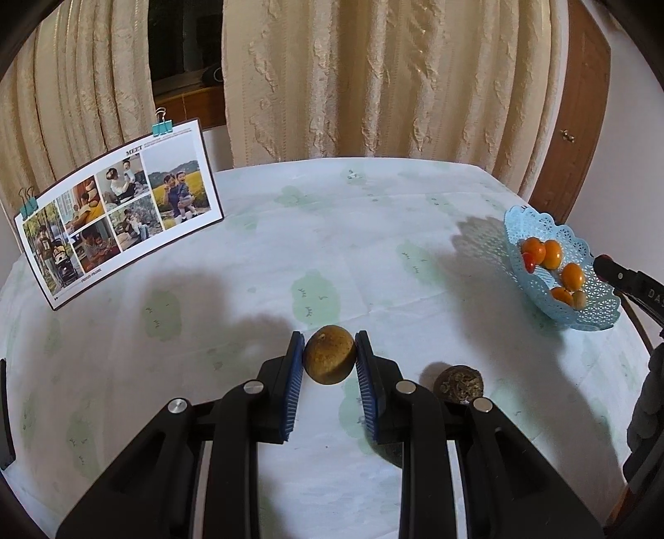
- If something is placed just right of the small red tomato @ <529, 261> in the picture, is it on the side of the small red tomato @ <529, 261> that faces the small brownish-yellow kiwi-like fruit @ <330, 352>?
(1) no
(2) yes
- 1
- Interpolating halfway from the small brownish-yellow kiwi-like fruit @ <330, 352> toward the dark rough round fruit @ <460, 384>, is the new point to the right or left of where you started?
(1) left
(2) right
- 2
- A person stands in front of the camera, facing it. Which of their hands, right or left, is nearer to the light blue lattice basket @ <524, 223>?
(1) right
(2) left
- 2
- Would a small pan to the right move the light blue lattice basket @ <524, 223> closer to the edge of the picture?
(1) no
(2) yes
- 1
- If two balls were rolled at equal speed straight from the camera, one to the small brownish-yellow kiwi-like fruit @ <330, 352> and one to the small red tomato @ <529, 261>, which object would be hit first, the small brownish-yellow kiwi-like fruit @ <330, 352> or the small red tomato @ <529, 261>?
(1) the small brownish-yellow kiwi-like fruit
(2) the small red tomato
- 1
